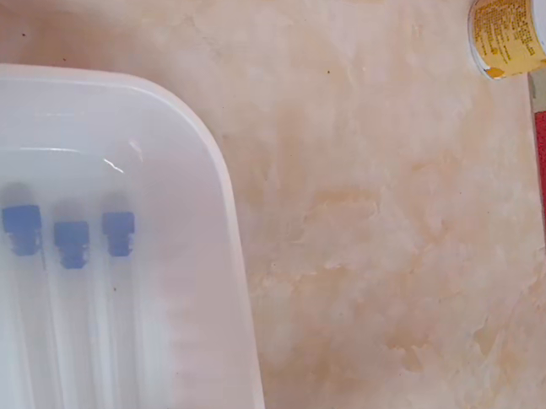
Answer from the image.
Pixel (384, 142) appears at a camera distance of 44.1 cm.
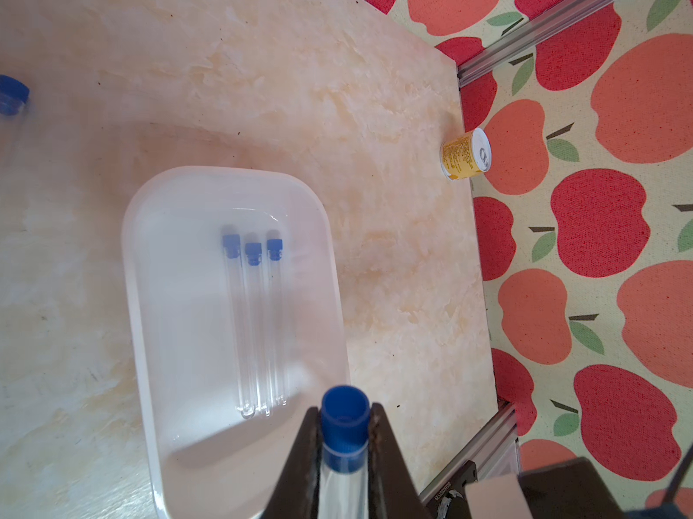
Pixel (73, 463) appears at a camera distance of 19.7 cm.
